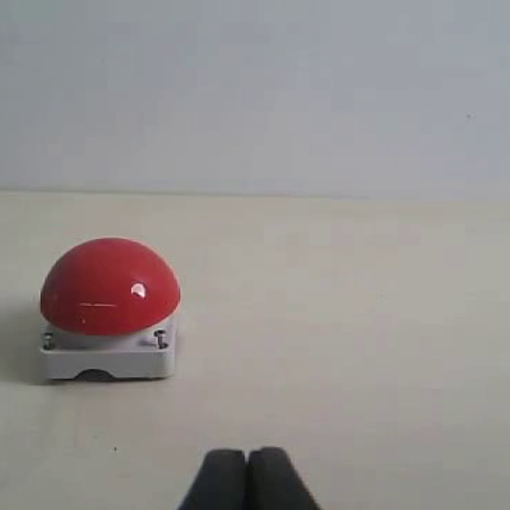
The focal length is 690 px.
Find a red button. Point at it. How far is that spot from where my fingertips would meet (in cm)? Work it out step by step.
Where the fingertips would meet: at (248, 502), depth ≈ 12.0 cm
Red button: at (109, 287), depth ≈ 40.6 cm
Forward = object depth - fingertip depth = 40.6 - 12.0 = 28.6 cm
Right of the fingertips ≈ -7.8 cm
Down from the fingertips ≈ -4.7 cm
Straight-line distance = √(forward² + right² + down²) = √(28.6² + (-7.8)² + (-4.7)²) = 30.0 cm
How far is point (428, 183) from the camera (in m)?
0.65
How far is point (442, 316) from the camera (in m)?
0.50
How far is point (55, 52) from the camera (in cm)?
62.6
